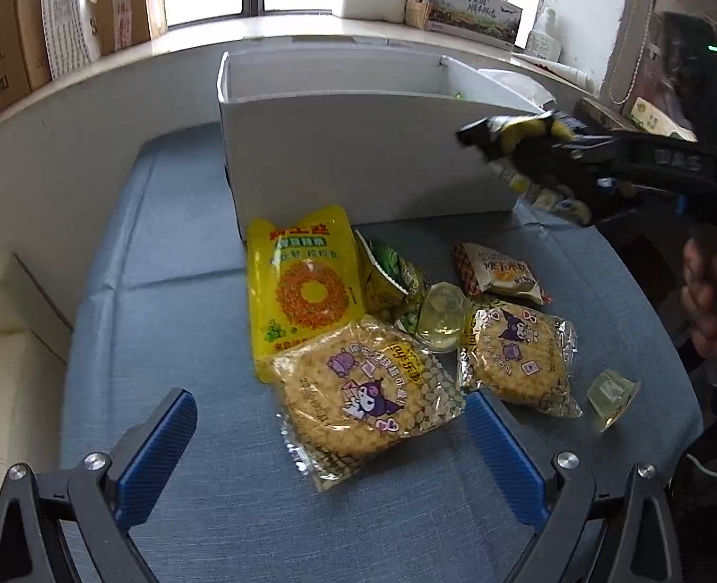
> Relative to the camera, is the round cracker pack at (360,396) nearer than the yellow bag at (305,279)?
Yep.
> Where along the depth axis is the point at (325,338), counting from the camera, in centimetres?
18.5 cm.
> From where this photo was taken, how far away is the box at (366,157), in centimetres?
22.6 cm.
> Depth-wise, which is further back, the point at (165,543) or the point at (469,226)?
The point at (469,226).
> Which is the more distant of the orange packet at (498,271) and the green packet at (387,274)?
The orange packet.
